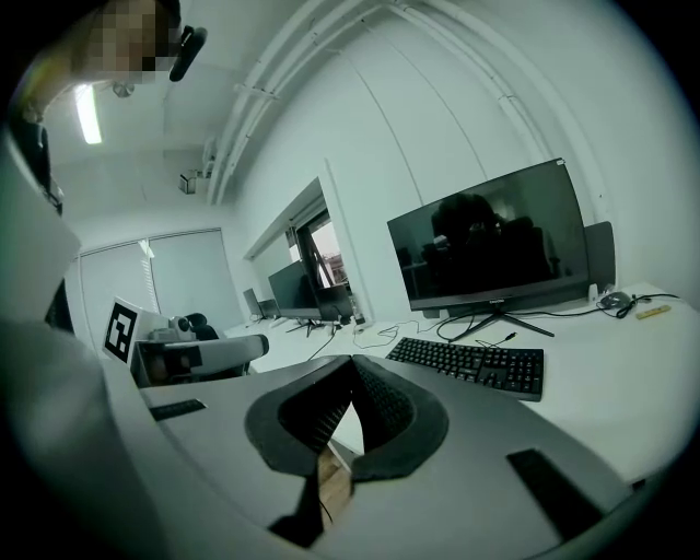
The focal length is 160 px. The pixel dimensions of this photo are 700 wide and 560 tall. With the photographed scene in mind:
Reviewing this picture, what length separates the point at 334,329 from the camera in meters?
0.967

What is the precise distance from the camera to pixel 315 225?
1682 millimetres

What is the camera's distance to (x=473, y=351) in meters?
0.366

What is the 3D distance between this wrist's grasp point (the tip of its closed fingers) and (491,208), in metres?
0.559

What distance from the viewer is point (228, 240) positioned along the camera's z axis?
250.3 cm

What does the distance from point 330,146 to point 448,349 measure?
1.303 metres

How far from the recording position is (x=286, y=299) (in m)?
1.234

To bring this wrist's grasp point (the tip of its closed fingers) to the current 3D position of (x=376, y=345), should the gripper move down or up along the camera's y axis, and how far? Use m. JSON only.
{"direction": "down", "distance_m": 0.240}

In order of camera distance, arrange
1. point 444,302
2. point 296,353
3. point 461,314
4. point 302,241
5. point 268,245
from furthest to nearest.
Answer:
point 268,245 → point 302,241 → point 296,353 → point 461,314 → point 444,302

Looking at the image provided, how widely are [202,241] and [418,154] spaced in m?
3.216

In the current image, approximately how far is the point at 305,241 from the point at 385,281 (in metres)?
1.202

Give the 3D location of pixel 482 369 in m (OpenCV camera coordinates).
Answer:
(0.309, 0.219, 0.297)

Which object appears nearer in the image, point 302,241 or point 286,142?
point 286,142

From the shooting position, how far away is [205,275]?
2199 mm

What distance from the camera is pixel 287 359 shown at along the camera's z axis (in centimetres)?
77.1

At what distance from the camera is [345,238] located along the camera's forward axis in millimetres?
1042

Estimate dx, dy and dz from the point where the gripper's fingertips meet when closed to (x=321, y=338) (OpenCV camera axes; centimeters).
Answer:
(-16.7, 31.2, 81.3)

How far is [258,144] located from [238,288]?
2.228 metres

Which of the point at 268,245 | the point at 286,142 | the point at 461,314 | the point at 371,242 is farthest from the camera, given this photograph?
the point at 268,245

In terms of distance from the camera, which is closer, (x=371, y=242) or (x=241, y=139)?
(x=371, y=242)

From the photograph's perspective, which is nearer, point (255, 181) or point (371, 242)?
point (371, 242)

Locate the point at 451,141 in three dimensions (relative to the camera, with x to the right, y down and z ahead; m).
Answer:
(0.450, -0.603, 0.555)

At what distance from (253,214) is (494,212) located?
246.2 cm

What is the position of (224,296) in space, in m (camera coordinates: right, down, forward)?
(-2.108, 0.355, 2.373)

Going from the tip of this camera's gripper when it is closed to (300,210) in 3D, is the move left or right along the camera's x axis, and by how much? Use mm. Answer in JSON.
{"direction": "left", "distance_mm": 497}

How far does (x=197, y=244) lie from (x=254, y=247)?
1.119m

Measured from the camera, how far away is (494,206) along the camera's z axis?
37.1 cm
